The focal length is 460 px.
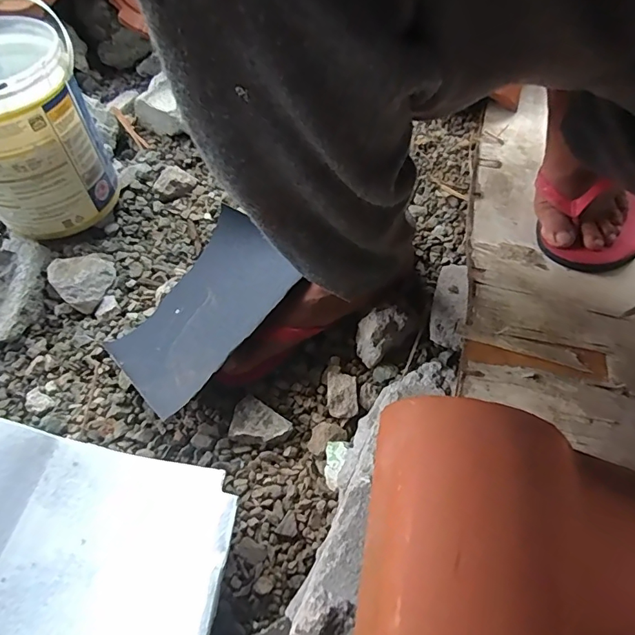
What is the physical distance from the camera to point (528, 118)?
0.690 meters

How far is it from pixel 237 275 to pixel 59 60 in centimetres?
30.8

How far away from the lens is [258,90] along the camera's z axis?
21.3 cm

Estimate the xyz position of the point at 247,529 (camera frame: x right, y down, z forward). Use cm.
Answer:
(-6.5, 19.5, 42.5)

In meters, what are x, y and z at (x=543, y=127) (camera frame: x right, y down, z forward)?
(0.325, -0.275, 0.675)

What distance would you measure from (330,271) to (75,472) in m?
0.288

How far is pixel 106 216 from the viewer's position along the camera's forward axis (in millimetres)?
643

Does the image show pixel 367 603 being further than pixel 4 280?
No

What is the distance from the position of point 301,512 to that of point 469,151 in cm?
53.8

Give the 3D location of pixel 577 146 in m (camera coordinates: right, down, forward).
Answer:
(0.280, -0.186, 0.507)

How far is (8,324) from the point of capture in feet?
1.739

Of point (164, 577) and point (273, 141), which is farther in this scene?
point (164, 577)

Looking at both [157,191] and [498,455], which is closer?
[498,455]

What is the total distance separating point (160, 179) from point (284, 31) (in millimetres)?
548

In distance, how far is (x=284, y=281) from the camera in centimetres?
48.3

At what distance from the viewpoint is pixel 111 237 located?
0.641 meters

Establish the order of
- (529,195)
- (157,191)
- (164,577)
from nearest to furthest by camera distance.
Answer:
(164,577)
(529,195)
(157,191)

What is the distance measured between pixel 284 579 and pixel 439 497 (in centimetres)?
20.0

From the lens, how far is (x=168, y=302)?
532mm

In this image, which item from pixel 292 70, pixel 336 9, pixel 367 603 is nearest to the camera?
pixel 336 9

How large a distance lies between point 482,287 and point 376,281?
0.104 metres

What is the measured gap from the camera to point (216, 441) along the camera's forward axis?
0.472 metres

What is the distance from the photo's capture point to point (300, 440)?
18.93 inches
